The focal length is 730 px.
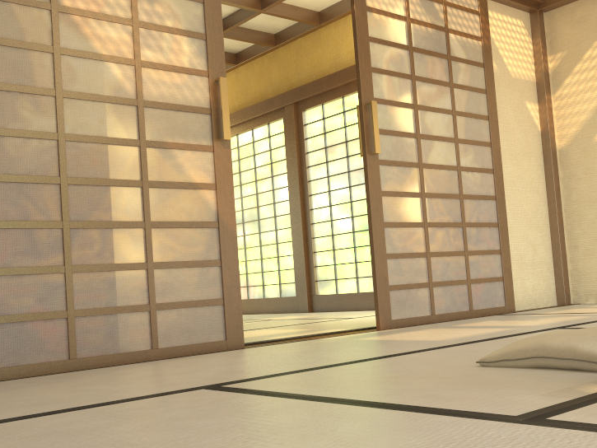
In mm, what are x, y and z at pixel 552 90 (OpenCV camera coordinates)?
(1918, -1011, 5607)

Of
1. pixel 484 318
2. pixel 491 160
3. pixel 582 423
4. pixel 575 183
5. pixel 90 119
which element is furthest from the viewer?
pixel 575 183

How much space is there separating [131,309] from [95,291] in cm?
18

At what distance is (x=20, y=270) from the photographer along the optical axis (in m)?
2.80

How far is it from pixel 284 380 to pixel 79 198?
1.35m

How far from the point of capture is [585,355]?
186cm

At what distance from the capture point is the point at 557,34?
5.59m

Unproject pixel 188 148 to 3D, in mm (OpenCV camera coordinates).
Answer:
(-509, -346, 3362)

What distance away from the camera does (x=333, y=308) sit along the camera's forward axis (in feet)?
24.2

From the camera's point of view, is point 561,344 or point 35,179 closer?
point 561,344

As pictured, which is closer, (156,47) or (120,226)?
(120,226)

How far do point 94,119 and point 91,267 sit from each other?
625mm

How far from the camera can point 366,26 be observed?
4.25 meters

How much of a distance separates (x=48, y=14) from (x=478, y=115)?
115 inches

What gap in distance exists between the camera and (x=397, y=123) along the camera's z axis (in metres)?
4.35

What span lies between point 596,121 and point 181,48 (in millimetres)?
3324

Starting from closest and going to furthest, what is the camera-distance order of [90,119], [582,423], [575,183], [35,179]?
1. [582,423]
2. [35,179]
3. [90,119]
4. [575,183]

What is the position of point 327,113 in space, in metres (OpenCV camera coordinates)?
(0.29, -1.13, 7.49)

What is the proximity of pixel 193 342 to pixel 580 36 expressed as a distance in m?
3.86

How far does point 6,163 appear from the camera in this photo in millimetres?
2813

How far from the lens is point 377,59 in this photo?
4297mm

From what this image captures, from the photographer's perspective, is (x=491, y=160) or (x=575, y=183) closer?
(x=491, y=160)

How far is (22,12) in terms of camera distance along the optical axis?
2927 mm
